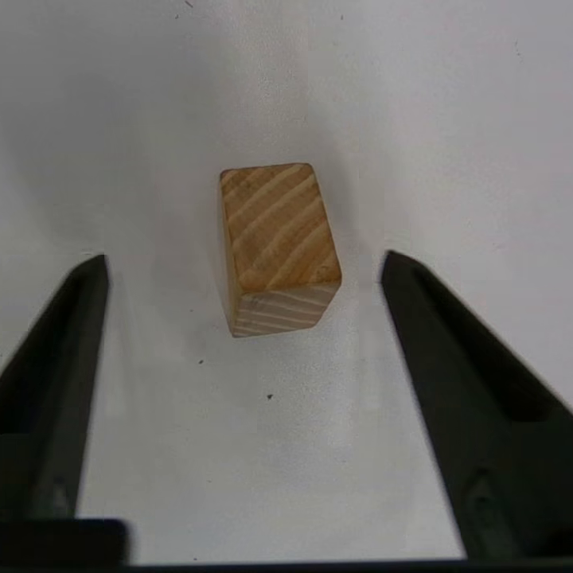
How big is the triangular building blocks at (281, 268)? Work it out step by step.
Real size: about 4.7 cm
Edge pixels: (272, 165), (288, 331)
Size in pixels = sqrt((288 - 272)^2 + (331 - 165)^2) = 167 px
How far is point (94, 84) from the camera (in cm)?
12.6
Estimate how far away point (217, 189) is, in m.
0.139
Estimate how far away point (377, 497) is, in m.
0.187
